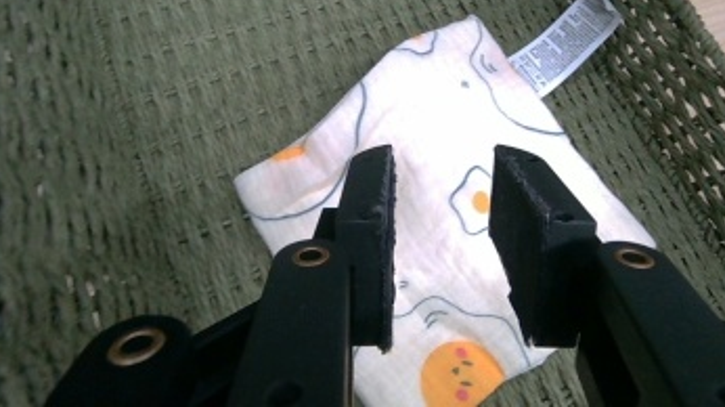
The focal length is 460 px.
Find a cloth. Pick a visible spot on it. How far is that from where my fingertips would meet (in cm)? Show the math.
Where the fingertips would meet: at (443, 185), depth ≈ 11.4 cm
Cloth: at (443, 103), depth ≈ 21.5 cm
Forward = object depth − fingertip depth = 21.5 − 11.4 = 10.1 cm
Right of the fingertips ≈ 0.9 cm
Down from the fingertips ≈ -3.2 cm
Straight-line distance = √(forward² + right² + down²) = √(10.1² + 0.9² + (-3.2)²) = 10.6 cm
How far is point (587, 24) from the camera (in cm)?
24.9
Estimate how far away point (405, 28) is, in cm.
25.9
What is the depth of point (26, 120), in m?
0.138
